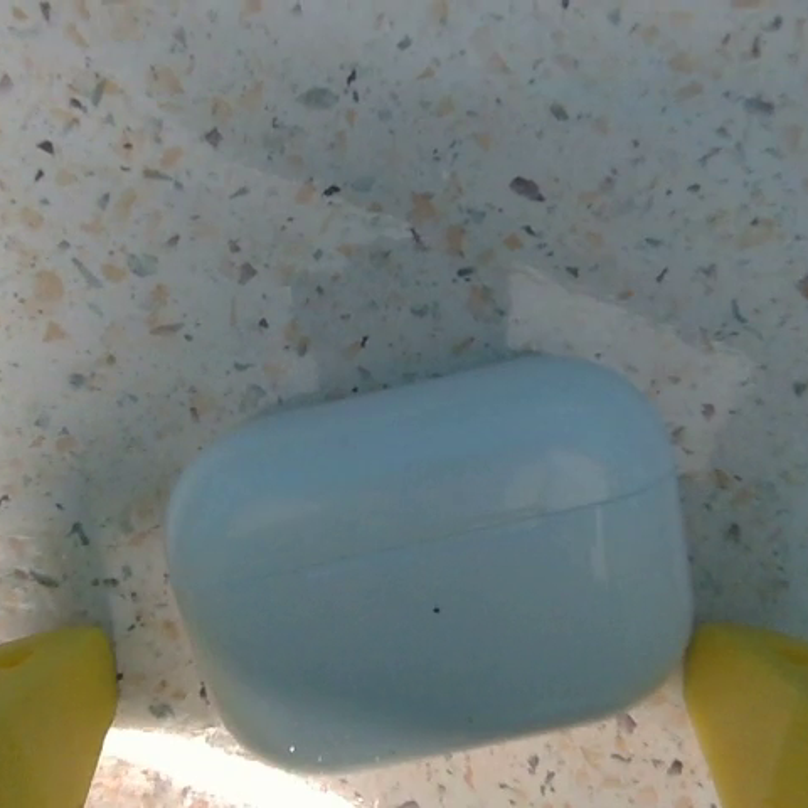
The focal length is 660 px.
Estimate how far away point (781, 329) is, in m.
0.086
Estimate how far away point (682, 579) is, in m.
0.079
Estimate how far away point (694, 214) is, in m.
0.084
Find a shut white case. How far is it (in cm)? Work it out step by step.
Location: (428, 554)
Opposite edges: (184, 619), (681, 512)
Span in the image = sqrt((681 - 184)**2 + (619 - 512)**2) = 508 px
Actual span ~ 6.1 cm
Depth = focal length * actual span / span in the image = 660 * 6.1 / 508 = 7.9 cm
